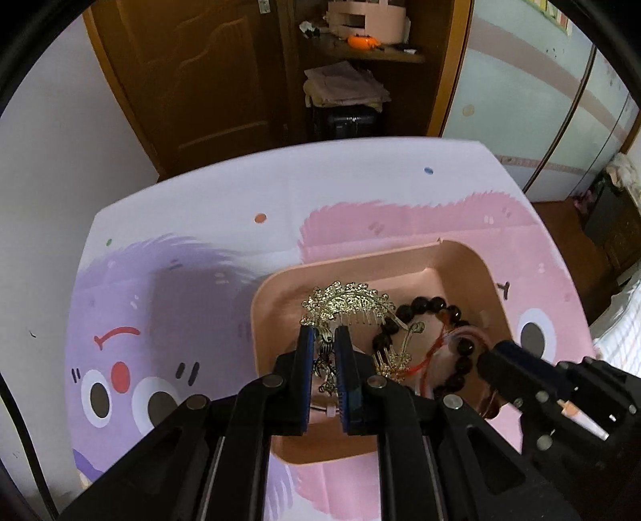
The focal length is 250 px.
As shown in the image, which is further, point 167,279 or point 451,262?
point 167,279

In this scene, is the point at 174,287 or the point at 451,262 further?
the point at 174,287

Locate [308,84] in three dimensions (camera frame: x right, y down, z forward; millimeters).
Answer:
(-47, -815, 849)

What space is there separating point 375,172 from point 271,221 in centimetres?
13.6

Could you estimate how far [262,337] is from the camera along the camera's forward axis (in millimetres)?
159

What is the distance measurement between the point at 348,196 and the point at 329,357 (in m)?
0.186

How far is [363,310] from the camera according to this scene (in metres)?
0.131

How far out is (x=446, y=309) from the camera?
18.3 centimetres

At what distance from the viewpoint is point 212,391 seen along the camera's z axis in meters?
0.173

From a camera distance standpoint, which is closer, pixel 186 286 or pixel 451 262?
pixel 451 262

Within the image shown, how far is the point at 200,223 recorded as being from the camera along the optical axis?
0.249 metres

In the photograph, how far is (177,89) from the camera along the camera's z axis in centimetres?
80.5

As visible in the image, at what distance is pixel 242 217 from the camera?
0.249m

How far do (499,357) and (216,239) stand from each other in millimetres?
257

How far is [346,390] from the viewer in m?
0.076

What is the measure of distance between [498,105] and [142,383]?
1095 millimetres

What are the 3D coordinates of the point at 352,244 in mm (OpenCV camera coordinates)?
(32, -26, 229)

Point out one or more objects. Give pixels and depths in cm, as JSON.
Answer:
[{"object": "gold hair comb", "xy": [348, 301], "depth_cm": 13.0}, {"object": "small gold ornament", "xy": [327, 360], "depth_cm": 11.9}, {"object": "pink tray", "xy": [464, 256], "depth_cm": 17.4}]
